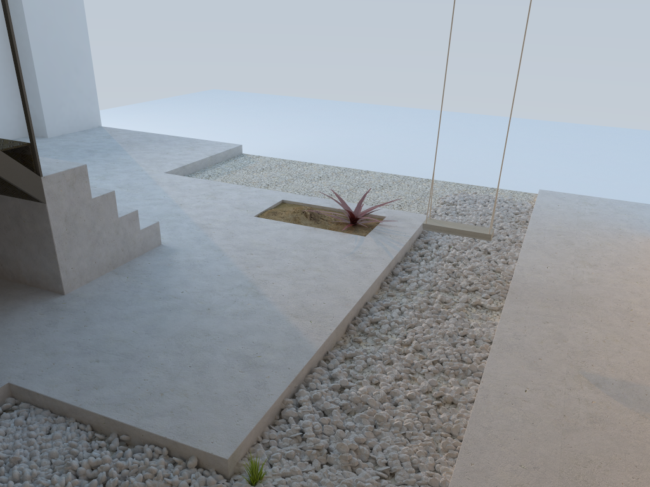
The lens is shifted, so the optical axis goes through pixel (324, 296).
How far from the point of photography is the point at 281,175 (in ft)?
21.2

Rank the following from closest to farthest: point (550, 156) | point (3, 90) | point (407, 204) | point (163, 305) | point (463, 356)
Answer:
1. point (463, 356)
2. point (163, 305)
3. point (407, 204)
4. point (3, 90)
5. point (550, 156)

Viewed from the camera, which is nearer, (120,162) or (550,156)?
(120,162)

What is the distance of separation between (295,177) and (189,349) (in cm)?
386

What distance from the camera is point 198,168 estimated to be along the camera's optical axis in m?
6.52

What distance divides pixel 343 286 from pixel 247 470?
161cm

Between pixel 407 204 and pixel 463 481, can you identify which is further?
pixel 407 204

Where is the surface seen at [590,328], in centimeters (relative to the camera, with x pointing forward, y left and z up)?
(338, -160, -20)

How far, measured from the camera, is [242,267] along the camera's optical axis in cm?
386

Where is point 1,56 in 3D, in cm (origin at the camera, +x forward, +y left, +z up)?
(678, 391, 291)

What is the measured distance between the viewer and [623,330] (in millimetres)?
3375

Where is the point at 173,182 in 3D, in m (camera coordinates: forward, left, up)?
(5.64, 1.52, 1.14)

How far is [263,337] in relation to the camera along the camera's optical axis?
10.1 ft

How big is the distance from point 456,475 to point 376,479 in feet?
1.06

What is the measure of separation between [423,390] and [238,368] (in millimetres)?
933

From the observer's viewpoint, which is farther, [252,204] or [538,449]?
[252,204]

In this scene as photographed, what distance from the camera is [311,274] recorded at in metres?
3.80

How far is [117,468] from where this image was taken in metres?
2.24

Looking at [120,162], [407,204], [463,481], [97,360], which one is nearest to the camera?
[463,481]

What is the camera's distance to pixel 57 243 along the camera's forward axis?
3287 mm

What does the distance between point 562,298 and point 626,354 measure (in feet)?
2.24

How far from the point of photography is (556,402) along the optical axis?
2724 mm

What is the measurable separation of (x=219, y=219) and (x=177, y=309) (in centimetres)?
160
